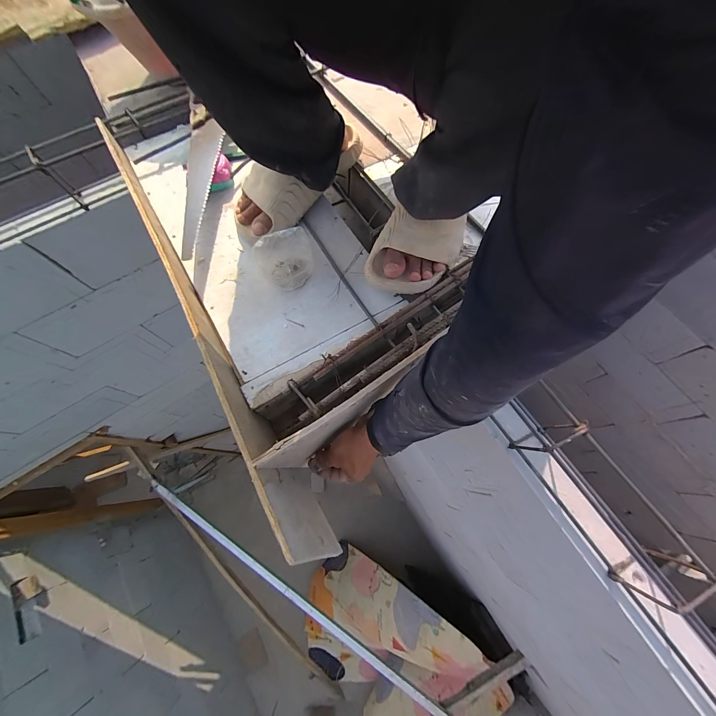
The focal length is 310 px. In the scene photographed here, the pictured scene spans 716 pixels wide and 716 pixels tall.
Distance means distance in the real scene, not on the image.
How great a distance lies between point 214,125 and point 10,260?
1.880 feet

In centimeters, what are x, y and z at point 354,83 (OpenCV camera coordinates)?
(-0.7, -59.8, 66.5)

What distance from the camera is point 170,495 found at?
181.0 centimetres

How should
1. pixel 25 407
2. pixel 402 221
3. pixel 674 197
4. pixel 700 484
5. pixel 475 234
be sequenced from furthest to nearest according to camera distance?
pixel 700 484, pixel 25 407, pixel 475 234, pixel 402 221, pixel 674 197

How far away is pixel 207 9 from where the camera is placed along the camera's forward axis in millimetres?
294

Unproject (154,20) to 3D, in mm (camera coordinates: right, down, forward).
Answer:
(-195, -324, 293)

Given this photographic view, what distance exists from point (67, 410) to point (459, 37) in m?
1.647

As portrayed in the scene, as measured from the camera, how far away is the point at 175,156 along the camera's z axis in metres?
0.629

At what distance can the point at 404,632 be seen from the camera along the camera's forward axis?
2.026 meters

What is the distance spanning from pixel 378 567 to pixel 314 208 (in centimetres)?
274.3

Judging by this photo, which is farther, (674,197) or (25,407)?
(25,407)

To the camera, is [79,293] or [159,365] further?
[159,365]

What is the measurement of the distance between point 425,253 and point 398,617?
255.4 centimetres

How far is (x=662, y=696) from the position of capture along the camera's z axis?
0.465 metres

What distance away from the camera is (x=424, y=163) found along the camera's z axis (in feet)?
1.326

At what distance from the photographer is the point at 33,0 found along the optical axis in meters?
0.676

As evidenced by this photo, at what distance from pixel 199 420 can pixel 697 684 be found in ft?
7.174

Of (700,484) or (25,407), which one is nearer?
(25,407)

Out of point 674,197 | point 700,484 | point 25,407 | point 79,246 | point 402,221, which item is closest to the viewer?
point 674,197

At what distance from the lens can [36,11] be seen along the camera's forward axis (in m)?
0.675

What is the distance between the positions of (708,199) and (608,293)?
0.178 ft

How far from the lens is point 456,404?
266 millimetres

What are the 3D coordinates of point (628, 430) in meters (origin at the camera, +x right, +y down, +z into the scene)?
(1.283, 0.344, 1.447)
